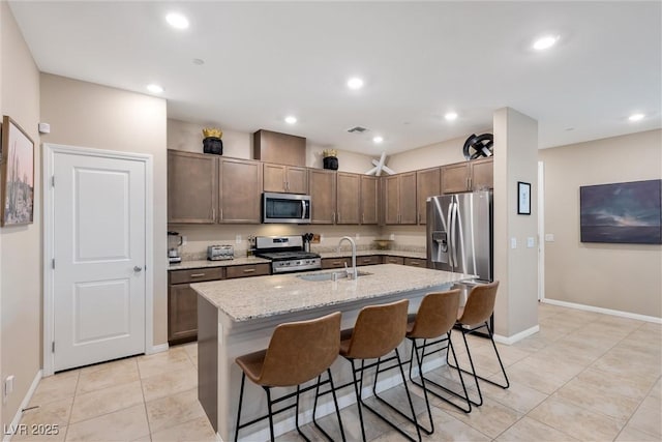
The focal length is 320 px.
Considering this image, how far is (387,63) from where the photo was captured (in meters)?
2.68

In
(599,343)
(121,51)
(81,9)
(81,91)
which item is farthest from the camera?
(599,343)

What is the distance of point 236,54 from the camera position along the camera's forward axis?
254 centimetres

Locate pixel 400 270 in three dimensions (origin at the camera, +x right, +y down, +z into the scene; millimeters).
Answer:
(677, 482, 3102)

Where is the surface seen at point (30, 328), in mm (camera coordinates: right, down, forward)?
(-2354, 843, 2506)

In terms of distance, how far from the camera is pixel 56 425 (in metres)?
2.15

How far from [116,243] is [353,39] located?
9.40ft

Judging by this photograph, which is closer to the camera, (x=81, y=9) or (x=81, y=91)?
(x=81, y=9)

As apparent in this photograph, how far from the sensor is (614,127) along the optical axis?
427 centimetres

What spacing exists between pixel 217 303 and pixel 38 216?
2.13 meters

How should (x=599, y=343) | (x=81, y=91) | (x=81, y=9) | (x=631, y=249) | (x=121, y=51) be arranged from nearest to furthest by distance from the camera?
(x=81, y=9), (x=121, y=51), (x=81, y=91), (x=599, y=343), (x=631, y=249)

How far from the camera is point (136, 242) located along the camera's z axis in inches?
128

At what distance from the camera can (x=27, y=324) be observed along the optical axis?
2.43m

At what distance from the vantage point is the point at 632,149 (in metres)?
4.51

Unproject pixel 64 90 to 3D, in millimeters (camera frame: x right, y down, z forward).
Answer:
(-2422, -1185, 2908)

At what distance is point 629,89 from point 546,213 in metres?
2.66

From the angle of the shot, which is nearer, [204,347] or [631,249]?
[204,347]

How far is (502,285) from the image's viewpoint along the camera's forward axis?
11.9ft

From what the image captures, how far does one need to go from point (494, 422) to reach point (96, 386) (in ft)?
10.2

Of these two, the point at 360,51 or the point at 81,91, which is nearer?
the point at 360,51

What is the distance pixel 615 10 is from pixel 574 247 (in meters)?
4.09

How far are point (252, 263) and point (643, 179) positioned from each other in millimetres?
5410

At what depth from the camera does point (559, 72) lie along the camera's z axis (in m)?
2.79
